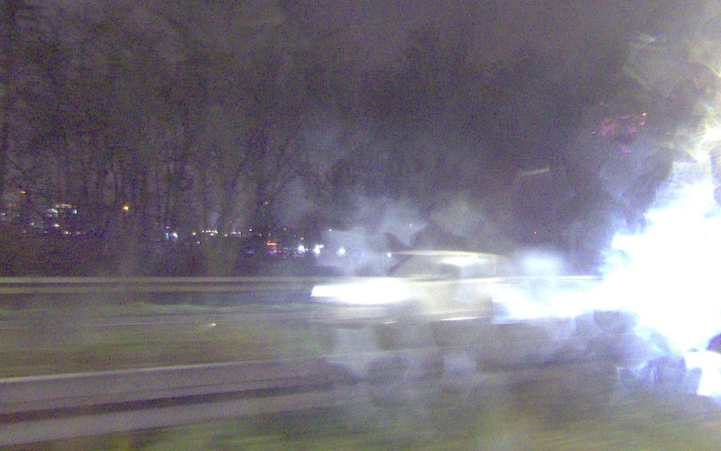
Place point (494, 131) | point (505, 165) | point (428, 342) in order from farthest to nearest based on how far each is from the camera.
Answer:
1. point (505, 165)
2. point (494, 131)
3. point (428, 342)

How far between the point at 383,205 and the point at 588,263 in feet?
39.3

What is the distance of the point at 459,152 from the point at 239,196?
1665 cm

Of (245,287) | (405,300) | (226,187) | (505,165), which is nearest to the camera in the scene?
(405,300)

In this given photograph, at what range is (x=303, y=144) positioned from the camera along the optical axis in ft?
59.3

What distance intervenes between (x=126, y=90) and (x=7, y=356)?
19.8 ft

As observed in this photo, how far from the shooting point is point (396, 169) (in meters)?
32.5

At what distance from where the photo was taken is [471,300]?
11323 millimetres

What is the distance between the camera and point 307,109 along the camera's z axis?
1702 cm

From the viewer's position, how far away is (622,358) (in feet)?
15.7

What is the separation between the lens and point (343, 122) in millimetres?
17703

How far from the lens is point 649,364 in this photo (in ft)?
16.5

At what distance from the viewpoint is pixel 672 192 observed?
27.6m

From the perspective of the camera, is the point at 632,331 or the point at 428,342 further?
the point at 632,331

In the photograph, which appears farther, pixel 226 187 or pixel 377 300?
pixel 226 187

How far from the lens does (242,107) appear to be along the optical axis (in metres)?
17.4

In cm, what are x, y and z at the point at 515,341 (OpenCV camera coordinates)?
(107, 77, 424)

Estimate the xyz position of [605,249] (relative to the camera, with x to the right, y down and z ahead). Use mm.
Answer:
(9428, 866, 23326)

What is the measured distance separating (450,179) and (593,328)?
91.4 feet

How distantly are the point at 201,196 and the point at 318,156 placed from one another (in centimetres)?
372

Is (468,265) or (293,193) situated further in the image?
(293,193)

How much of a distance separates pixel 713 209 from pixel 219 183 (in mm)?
23643

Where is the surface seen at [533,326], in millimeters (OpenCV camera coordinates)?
(1384, 771, 4861)
